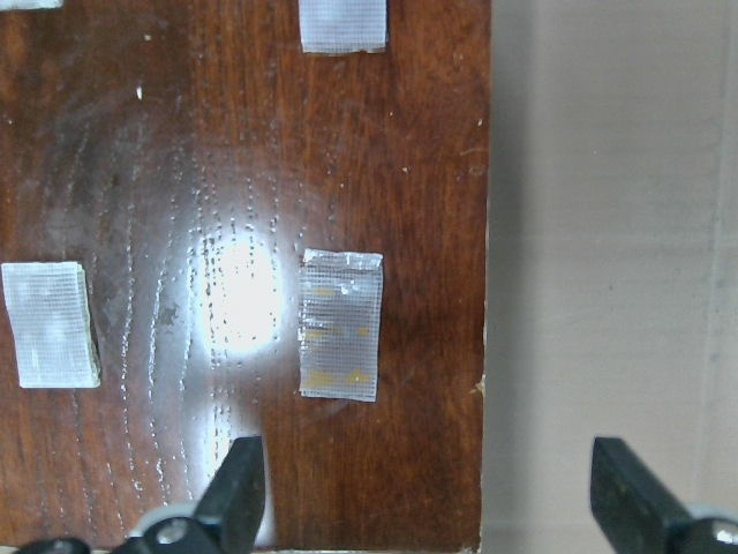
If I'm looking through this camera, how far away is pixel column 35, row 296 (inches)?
About 8.6 inches from the camera.

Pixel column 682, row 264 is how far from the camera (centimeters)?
Looks like 41.2 centimeters.

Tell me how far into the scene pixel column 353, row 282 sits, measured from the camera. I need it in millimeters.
Close to 216 millimeters.

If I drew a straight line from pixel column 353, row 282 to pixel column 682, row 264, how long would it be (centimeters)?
Just about 31.2 centimeters.

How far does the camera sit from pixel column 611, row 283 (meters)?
0.417 meters, roughly.

